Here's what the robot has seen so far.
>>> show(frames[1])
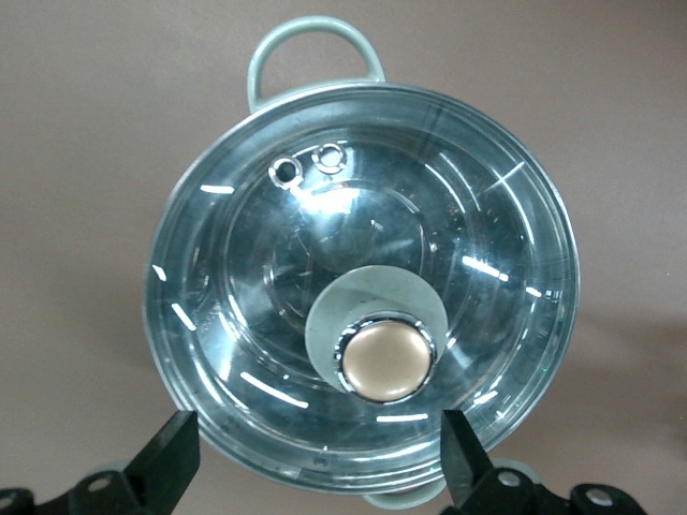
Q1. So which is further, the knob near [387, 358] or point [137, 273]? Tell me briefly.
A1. Point [137, 273].

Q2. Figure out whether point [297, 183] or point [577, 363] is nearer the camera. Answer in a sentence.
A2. It looks like point [297, 183] is nearer.

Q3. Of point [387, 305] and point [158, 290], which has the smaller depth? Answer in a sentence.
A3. That's point [387, 305].

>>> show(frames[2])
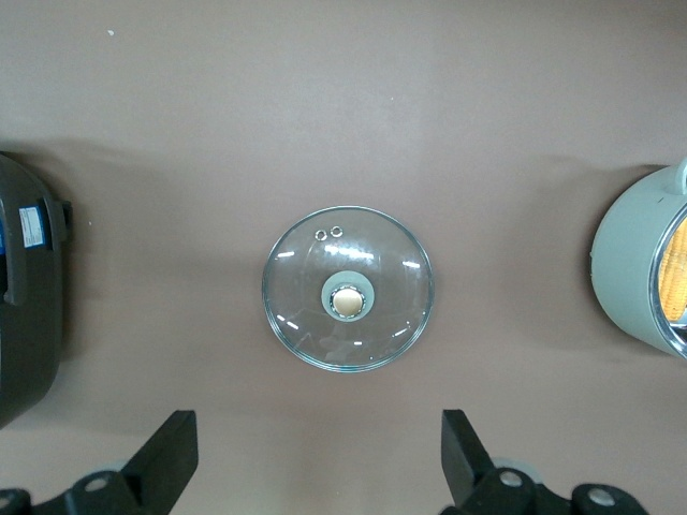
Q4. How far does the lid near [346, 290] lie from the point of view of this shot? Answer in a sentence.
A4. The depth is 510 millimetres.

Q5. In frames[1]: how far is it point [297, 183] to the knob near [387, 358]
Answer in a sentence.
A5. That's roughly 112 millimetres.

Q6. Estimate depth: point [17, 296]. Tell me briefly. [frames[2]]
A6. Roughly 450 millimetres from the viewpoint.

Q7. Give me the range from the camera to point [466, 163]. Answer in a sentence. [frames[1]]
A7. It's about 220 millimetres away.

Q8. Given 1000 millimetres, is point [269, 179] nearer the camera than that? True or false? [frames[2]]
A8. True.

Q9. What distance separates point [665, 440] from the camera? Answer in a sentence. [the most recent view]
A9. I'd estimate 632 millimetres.

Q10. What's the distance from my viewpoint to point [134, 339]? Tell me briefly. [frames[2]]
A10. Close to 596 millimetres.

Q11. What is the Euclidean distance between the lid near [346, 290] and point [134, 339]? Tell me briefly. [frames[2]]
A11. Close to 327 millimetres.

